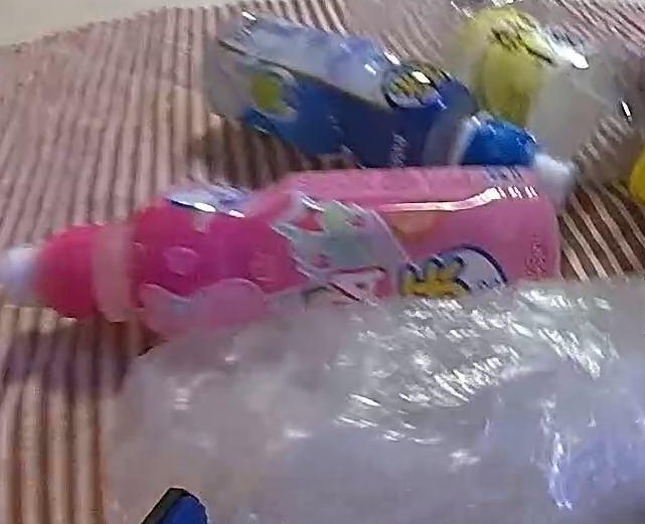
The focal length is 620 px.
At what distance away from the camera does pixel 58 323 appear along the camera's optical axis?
22.1 centimetres

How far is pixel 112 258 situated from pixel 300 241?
5.8cm

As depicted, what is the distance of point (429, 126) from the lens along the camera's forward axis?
236 mm

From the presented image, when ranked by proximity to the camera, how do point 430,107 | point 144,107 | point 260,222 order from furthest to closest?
point 144,107 > point 430,107 > point 260,222

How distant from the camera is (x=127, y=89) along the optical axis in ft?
1.145

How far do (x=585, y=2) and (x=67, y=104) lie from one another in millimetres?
408

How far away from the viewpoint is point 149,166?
0.947 ft

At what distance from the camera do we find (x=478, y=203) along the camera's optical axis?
17.8 centimetres

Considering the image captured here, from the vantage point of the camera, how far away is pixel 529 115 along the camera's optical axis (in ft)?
0.792

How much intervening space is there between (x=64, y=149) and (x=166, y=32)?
0.144 m

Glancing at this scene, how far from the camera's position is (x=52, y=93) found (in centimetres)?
35.6

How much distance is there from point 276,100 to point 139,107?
0.108 meters

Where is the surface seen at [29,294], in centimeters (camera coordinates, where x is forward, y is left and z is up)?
(18.9, 9.8, -0.8)

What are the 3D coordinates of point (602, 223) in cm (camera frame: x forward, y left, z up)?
(25.1, -12.1, 1.8)

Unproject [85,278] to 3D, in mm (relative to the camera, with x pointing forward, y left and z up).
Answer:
(183, 74, -4)

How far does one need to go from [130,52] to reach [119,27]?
2.04 inches

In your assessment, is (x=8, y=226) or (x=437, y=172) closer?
(x=437, y=172)

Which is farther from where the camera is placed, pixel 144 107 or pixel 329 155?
pixel 144 107

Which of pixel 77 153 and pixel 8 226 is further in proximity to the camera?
pixel 77 153

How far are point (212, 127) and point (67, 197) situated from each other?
0.082 m

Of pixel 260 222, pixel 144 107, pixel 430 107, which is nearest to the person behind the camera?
pixel 260 222

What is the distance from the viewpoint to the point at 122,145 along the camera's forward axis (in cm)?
30.5

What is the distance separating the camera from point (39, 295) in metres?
0.188
